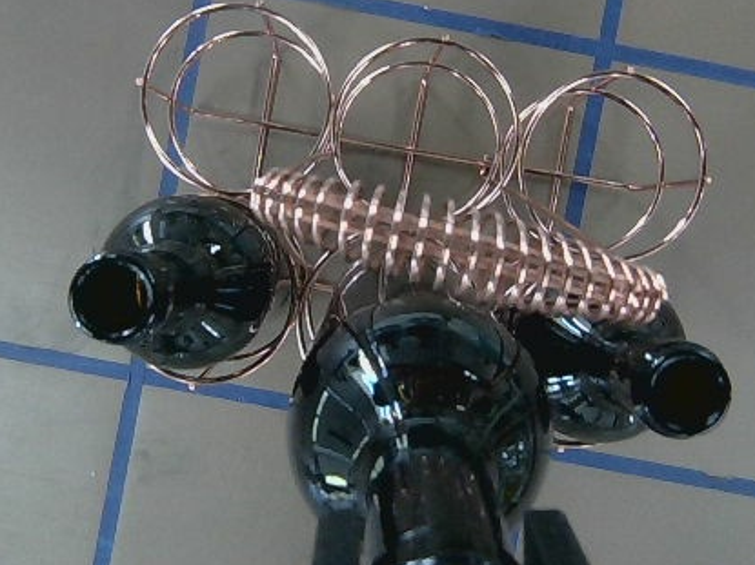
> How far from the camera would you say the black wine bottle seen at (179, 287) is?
Close to 0.264 metres.
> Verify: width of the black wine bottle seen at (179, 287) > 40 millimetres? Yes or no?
Yes.
